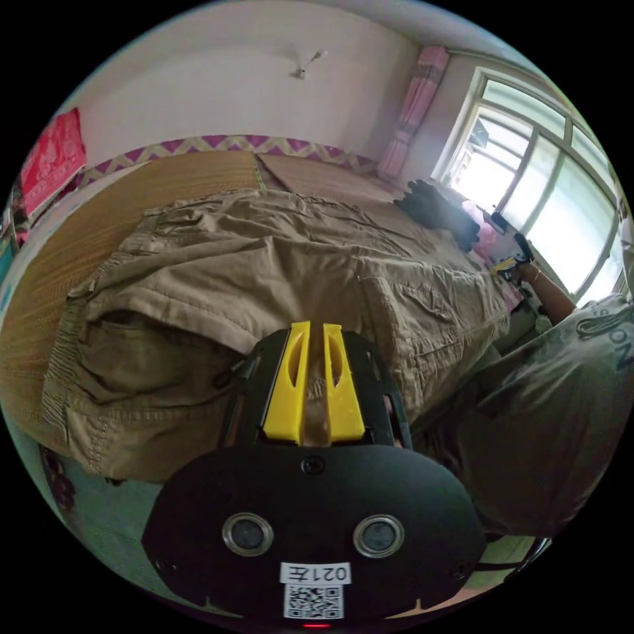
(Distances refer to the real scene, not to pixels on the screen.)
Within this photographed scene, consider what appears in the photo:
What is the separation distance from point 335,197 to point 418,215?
44.9cm

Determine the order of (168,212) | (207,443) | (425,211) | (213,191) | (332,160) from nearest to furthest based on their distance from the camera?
(207,443) → (168,212) → (213,191) → (425,211) → (332,160)

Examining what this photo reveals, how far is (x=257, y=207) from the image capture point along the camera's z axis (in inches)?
13.41

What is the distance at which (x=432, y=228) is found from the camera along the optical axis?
0.749m

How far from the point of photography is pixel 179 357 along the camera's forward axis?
14.9 cm

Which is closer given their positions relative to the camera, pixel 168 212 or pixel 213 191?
pixel 168 212

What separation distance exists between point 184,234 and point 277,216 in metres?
0.188

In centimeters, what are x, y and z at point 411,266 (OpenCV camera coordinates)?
(16.2, -10.0, 30.2)

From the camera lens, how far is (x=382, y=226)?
0.522 metres

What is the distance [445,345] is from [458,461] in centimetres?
24.6

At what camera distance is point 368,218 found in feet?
1.740

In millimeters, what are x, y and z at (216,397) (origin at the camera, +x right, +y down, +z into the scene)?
(-98, 71, 151)

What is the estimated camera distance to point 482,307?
1.173ft

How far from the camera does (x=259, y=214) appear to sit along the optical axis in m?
0.331

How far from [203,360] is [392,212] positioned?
89.8cm

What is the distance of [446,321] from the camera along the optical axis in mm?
301

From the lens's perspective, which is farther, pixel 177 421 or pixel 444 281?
pixel 444 281

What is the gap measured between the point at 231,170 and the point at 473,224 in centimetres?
122.3

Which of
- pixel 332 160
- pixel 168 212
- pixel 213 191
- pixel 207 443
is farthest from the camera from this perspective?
pixel 332 160

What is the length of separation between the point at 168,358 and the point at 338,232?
1.304ft

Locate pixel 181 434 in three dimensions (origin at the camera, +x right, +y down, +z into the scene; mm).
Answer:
(-126, 102, 121)

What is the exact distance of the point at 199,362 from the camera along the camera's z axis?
157 mm

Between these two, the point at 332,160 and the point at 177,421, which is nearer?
the point at 177,421
